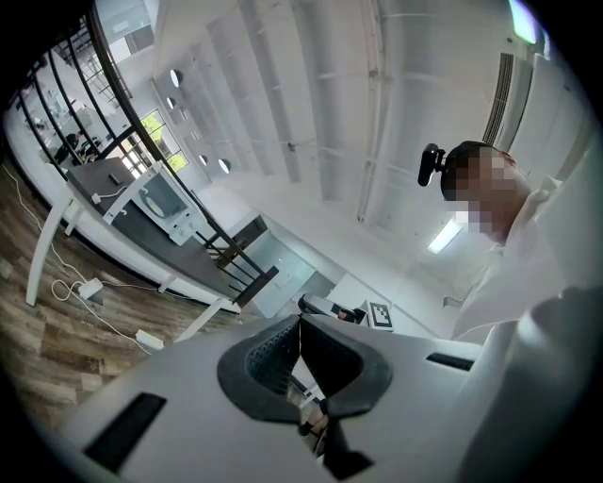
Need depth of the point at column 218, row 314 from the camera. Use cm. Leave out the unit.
217.4
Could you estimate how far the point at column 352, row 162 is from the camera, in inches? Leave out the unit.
106.6
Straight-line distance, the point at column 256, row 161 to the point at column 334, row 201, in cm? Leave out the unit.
352.3
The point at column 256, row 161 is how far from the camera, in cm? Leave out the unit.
501.9
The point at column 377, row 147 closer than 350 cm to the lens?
yep
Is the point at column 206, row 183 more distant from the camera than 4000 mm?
yep
